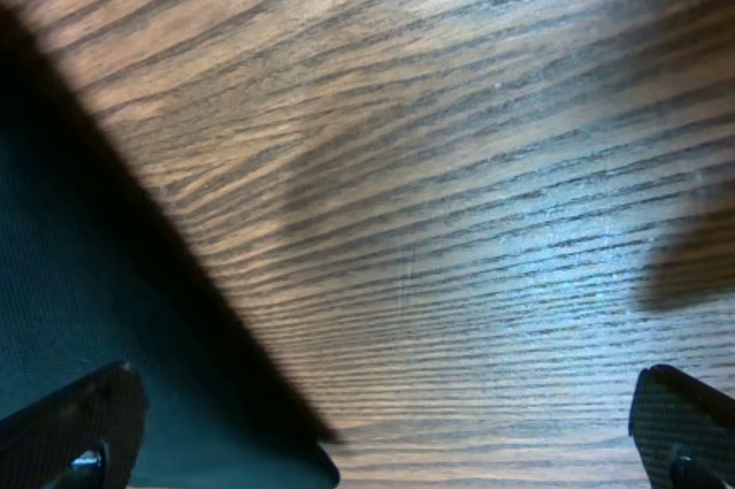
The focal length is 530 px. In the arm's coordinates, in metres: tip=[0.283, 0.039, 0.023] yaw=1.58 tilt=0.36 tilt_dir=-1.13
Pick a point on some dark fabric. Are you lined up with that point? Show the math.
Dark fabric: pixel (39, 284)
Spot straight below the gripper: (435, 277)
Offset right in the picture ≈ -0.101 m
Offset up in the picture ≈ -0.013 m
Picture right, in the arm's axes = (cos(yaw), sin(yaw)) = (cos(1.58), sin(1.58)) = (-0.009, 1.000)
Picture up, in the arm's axes = (-sin(yaw), cos(yaw)) = (-1.000, -0.009)
Move = offset right · picture right + offset up · picture up = -0.101 · (-0.009, 1.000) + (-0.013) · (-1.000, -0.009) = (0.014, -0.101) m
New position = tip + move = (0.283, 0.039) + (0.014, -0.101) = (0.297, -0.062) m
Distance to move = √(0.014² + (-0.101)²) = 0.102 m
Lined up (within 0.02 m)? 0.102 ≥ 0.02, so no
